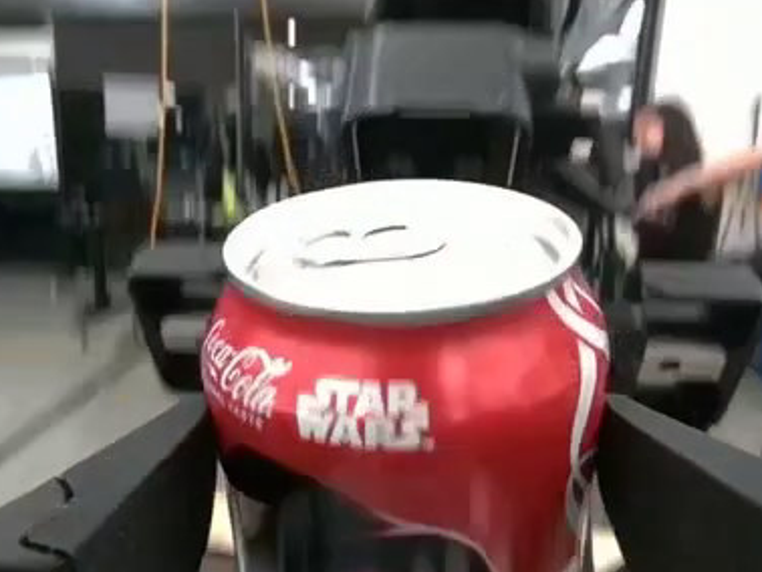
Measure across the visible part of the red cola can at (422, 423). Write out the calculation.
Physical size ≈ 5.2 cm
Endpoints: (216, 423), (597, 423)
Apparent size = 597 − 216 = 381 px
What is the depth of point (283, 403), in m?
0.081
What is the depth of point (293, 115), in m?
3.718
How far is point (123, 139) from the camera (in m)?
3.910
